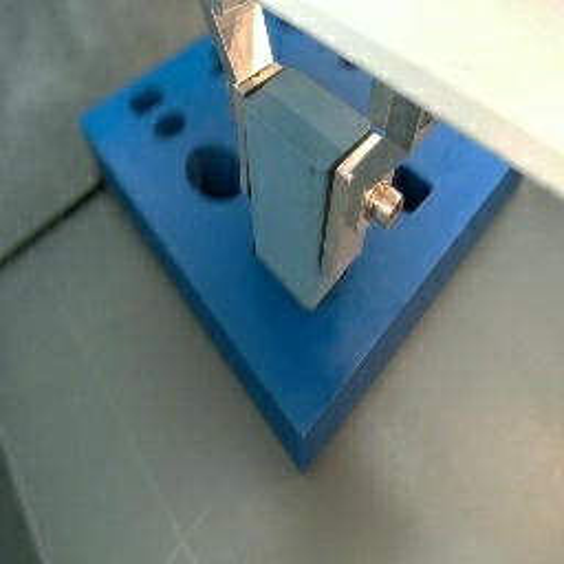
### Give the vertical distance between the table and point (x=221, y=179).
Point (x=221, y=179) is 30 mm above the table.

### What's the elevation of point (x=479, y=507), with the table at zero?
Relative to the table, the height of point (x=479, y=507) is 0 mm.

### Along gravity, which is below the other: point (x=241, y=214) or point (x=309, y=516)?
The one that's lower is point (x=309, y=516).

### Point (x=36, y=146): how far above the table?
Point (x=36, y=146) is 35 mm above the table.

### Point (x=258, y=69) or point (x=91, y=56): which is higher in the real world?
The one that's higher is point (x=258, y=69).

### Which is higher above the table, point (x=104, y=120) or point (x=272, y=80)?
The one that's higher is point (x=272, y=80).

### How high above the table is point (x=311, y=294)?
Measured up from the table, point (x=311, y=294) is at 57 mm.

